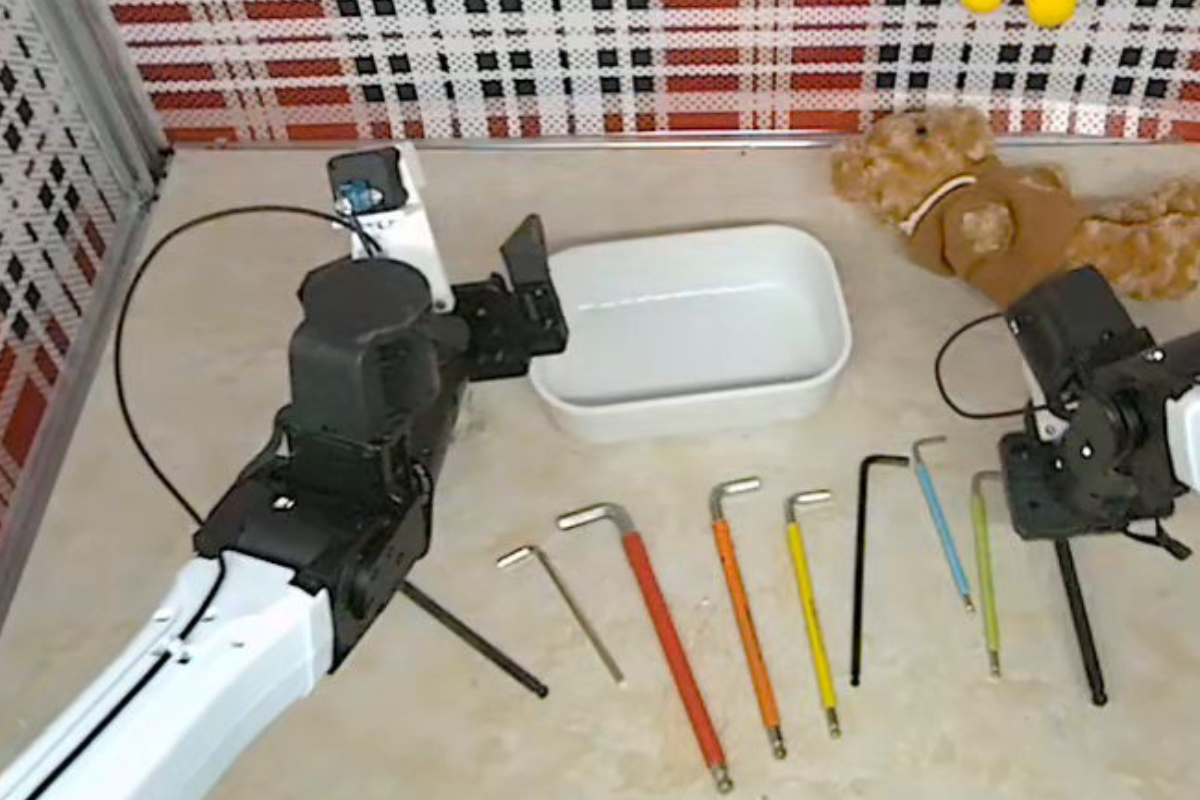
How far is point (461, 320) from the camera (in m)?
0.725
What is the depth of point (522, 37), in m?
1.213
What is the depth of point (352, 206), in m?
0.658
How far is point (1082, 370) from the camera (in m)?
0.756
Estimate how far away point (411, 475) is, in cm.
64.8
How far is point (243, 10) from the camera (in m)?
1.173
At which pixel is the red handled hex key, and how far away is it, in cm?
(648, 584), 95.9 cm
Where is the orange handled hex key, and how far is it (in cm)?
(746, 616), 94.4 cm
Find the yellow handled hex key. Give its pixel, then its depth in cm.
(808, 593), 95.9 cm
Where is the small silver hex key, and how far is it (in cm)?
(526, 549), 97.7 cm
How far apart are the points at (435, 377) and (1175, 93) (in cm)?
85.5
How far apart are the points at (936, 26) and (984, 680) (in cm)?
57.7
